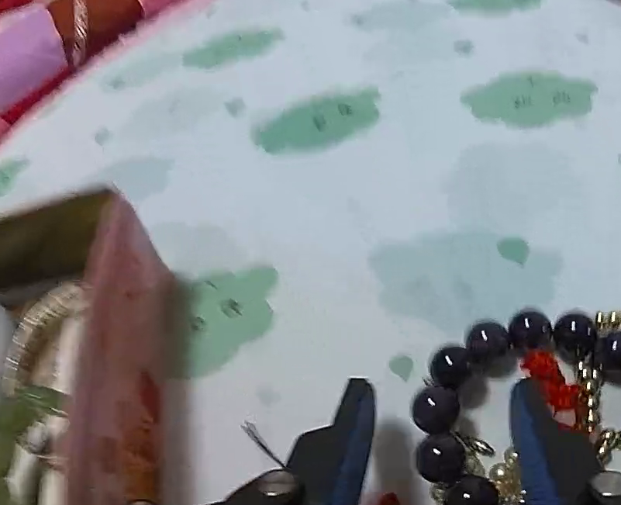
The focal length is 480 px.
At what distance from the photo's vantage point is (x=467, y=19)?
26.8 cm

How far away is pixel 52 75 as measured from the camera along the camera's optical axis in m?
0.725

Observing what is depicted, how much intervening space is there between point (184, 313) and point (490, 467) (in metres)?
0.120

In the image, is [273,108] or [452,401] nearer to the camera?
[452,401]

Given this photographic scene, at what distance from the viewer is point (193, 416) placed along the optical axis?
0.486 feet

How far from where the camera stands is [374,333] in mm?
152

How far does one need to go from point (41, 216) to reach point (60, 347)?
5.2 cm

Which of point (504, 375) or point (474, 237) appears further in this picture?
point (474, 237)

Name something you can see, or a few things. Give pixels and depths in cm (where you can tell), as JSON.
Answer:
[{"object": "green bangle", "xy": [8, 480]}, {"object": "dark purple bead bracelet", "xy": [474, 418]}, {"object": "pink tin box", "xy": [121, 356], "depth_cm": 13.5}]

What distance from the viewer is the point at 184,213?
211mm

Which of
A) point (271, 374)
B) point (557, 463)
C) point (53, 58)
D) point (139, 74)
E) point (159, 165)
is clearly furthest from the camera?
point (53, 58)

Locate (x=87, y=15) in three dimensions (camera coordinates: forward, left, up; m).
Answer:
(0.760, 0.453, 0.435)

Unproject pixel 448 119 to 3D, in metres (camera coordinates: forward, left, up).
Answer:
(0.211, -0.062, 0.063)

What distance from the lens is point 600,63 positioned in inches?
8.50

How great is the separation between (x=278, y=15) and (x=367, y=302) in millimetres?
251

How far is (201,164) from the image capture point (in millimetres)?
231

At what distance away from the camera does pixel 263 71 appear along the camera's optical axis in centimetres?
27.3

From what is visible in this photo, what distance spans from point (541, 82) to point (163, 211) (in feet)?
0.646
